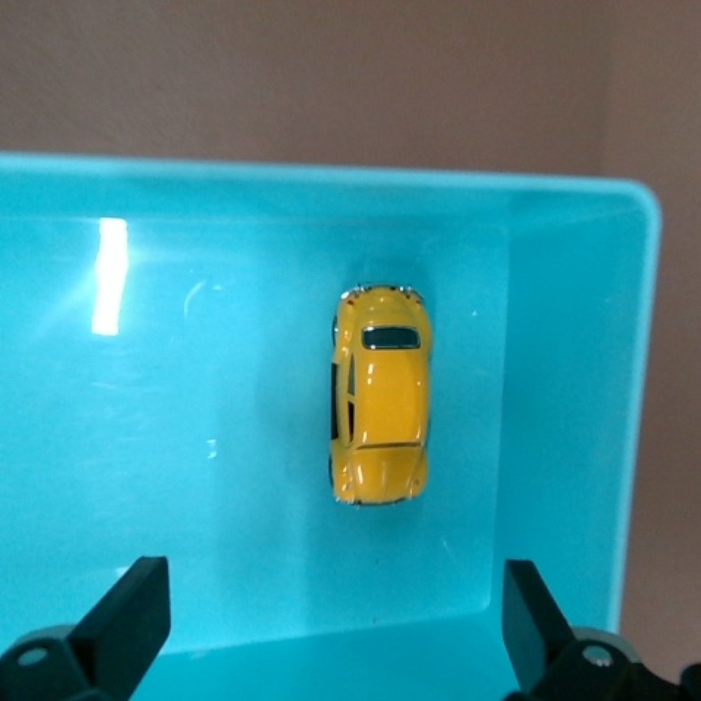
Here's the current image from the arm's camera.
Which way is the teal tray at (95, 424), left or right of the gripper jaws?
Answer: left
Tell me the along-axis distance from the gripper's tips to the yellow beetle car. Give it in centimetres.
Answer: 6.8
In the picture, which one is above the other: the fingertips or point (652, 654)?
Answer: the fingertips
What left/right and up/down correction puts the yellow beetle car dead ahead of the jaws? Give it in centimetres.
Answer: 1.3 to the right, then 3.9 up
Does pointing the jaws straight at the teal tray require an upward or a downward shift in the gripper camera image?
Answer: up
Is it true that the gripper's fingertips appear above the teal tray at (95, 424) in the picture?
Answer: no
